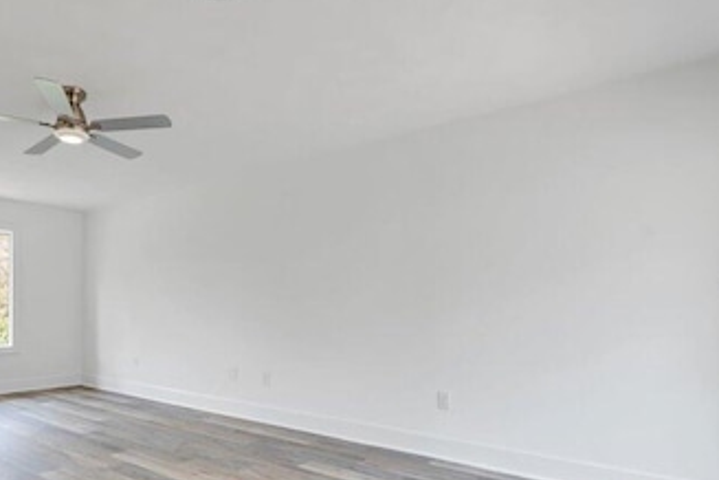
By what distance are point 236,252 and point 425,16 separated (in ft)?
9.69

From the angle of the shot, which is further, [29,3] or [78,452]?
[78,452]

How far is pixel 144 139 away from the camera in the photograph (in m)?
3.75

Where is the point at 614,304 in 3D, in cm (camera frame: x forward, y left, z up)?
(341, -138, -42)

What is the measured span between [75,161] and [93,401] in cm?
262

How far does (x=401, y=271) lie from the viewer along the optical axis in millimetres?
4059

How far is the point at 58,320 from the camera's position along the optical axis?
574cm

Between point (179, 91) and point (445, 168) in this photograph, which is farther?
point (445, 168)

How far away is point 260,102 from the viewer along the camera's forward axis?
3.33 m

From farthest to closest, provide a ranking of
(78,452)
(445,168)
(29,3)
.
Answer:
(445,168)
(78,452)
(29,3)

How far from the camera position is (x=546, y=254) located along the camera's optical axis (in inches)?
143

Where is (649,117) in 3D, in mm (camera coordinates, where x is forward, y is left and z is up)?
(3483, -1493, 623)

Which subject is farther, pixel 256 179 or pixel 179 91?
pixel 256 179

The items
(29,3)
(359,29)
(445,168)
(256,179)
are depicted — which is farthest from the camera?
(256,179)

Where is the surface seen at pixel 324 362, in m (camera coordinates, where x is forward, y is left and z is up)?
(4.26, 0.35, -1.05)

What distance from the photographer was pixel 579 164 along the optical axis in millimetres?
3626

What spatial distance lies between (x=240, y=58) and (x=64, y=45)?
89cm

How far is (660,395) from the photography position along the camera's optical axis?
10.6 ft

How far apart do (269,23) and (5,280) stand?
5.01 metres

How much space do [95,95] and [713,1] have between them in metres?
3.03

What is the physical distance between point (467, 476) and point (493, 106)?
2395mm

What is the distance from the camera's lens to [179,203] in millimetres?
5342

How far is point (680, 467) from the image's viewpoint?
3136mm
